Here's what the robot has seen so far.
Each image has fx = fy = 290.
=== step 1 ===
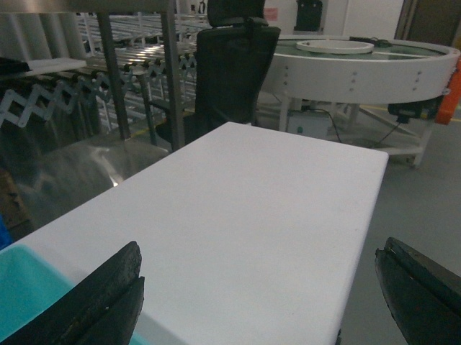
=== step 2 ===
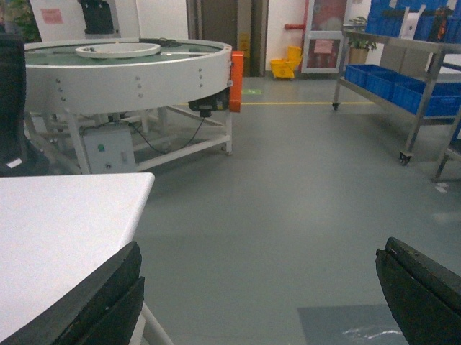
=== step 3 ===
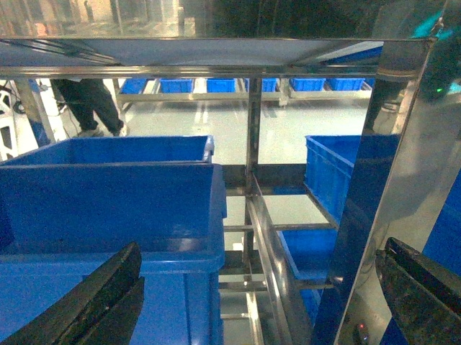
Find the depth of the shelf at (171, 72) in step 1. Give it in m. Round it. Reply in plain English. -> The depth is 1.11 m.
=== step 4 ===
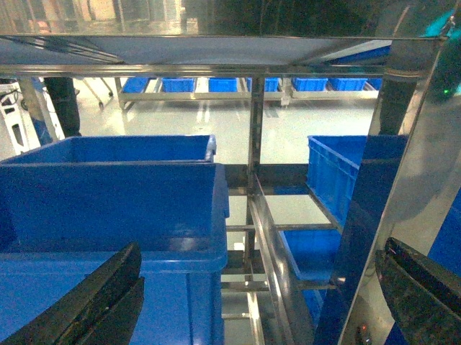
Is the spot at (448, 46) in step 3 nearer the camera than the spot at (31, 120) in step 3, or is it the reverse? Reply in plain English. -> The spot at (448, 46) in step 3 is closest.
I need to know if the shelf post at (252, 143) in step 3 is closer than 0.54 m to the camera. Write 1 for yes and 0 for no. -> 0
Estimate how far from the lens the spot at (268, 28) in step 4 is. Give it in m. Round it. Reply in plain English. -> 0.12 m, roughly.
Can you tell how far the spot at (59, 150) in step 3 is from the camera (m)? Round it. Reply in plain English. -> Close to 0.85 m.
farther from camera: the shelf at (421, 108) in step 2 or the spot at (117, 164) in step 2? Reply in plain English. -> the shelf at (421, 108) in step 2
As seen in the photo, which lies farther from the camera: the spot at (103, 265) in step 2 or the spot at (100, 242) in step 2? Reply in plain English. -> The spot at (100, 242) in step 2, it's more distant.
